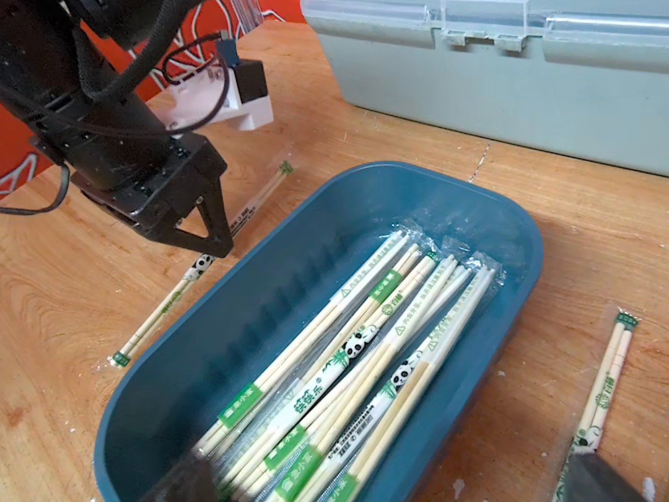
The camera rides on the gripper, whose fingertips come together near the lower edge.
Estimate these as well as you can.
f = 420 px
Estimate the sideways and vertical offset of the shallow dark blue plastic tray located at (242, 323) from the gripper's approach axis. 10.3 cm left, 8.7 cm down
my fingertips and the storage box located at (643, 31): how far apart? ~28.8 cm
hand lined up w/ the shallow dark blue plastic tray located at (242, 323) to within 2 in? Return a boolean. false
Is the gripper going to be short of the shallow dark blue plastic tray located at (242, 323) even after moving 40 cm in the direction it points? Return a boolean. false
